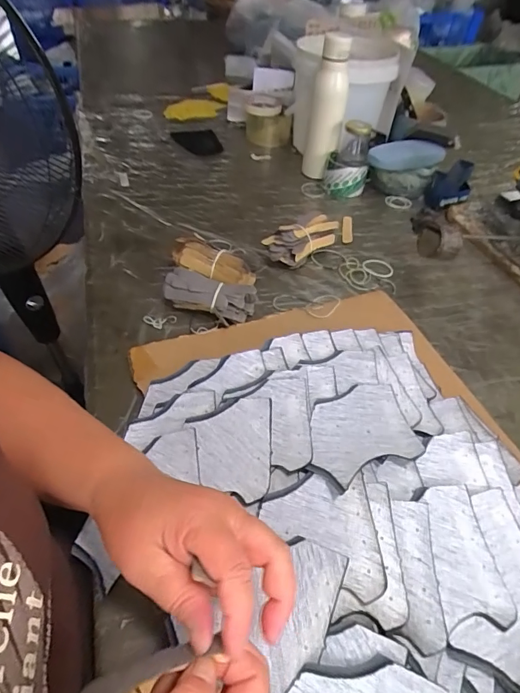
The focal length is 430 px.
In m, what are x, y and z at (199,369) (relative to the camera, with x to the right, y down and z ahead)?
(-0.067, 0.026, 0.486)

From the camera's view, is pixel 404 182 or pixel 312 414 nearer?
pixel 312 414

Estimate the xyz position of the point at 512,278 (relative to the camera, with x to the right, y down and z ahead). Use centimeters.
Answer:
(39.4, -10.6, 67.8)

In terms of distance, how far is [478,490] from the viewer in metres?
0.378

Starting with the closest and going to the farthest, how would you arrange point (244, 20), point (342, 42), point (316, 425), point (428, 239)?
point (316, 425) → point (428, 239) → point (342, 42) → point (244, 20)

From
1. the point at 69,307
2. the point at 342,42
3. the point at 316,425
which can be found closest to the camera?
the point at 316,425

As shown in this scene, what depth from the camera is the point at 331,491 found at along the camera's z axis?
14.32 inches

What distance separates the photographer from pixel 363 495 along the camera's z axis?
0.359 metres

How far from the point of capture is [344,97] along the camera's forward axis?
30.40 inches

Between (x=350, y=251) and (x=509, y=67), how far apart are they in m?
1.726

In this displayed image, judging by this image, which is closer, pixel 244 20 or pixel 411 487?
pixel 411 487

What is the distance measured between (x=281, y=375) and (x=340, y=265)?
0.300 meters

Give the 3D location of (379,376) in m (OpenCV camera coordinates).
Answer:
(0.129, 0.032, 0.468)

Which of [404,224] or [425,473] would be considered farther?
[404,224]

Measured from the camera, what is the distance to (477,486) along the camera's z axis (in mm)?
380

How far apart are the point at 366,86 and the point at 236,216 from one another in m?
0.384

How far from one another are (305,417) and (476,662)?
0.721ft

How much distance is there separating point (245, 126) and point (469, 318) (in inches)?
27.38

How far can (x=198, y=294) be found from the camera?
1.849ft

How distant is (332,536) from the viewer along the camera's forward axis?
1.116 ft

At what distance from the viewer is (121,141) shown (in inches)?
38.38

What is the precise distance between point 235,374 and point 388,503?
7.62 inches

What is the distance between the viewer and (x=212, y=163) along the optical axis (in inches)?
34.85
